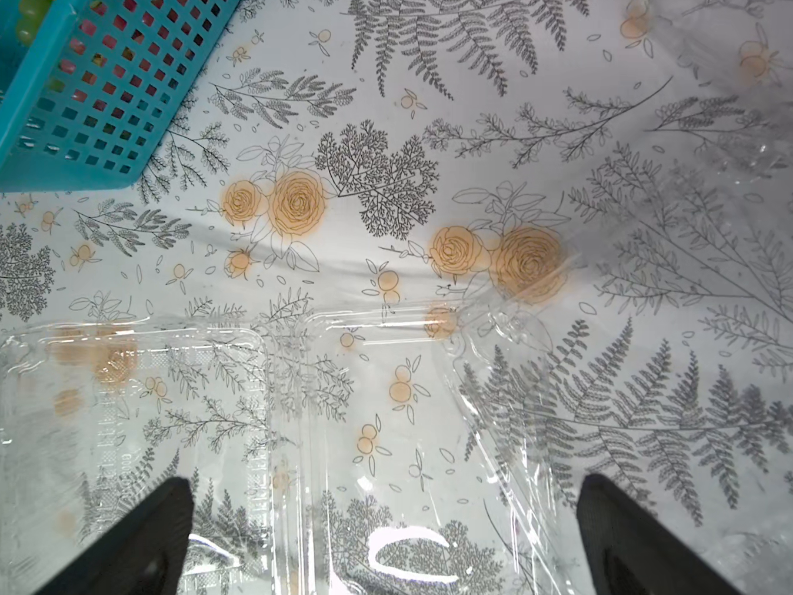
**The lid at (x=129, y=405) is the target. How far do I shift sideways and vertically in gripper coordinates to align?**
left: 0.180 meters, down: 0.118 meters

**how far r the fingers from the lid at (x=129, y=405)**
0.262 meters

